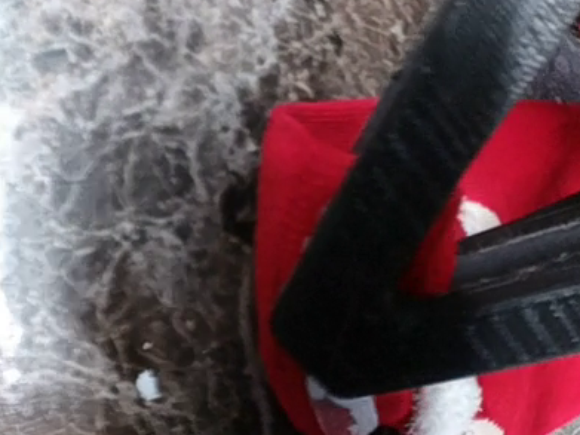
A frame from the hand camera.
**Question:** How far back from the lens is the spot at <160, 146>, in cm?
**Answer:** 7.8 centimetres

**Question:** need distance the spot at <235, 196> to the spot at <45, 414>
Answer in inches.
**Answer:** 1.9 inches

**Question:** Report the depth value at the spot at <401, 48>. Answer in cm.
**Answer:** 9.1 centimetres

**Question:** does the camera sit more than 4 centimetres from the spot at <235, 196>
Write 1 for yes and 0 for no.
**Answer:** 1

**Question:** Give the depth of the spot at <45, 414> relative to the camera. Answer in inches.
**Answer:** 2.9 inches

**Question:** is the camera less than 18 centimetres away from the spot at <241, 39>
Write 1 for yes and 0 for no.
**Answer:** 1

